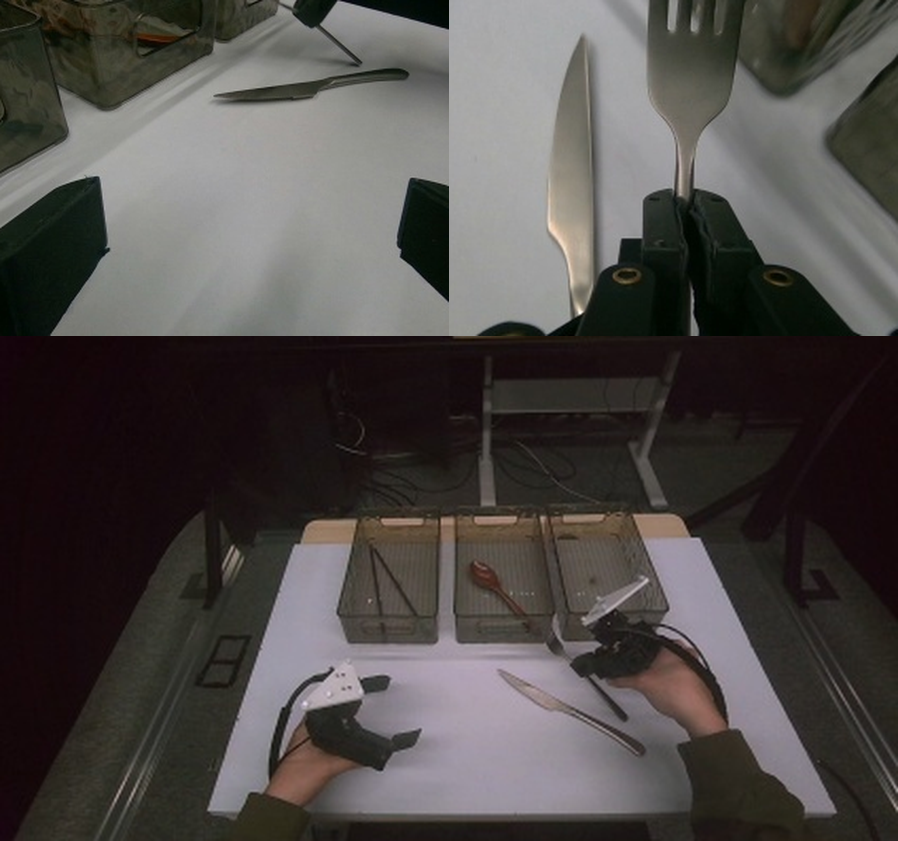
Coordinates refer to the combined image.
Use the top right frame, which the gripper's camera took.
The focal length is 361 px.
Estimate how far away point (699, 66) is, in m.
0.10
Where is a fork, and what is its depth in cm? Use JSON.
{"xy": [691, 72], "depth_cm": 9.7}
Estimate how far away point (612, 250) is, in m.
0.16
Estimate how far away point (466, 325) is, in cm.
15.5
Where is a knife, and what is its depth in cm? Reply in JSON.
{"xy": [572, 184], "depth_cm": 16.4}
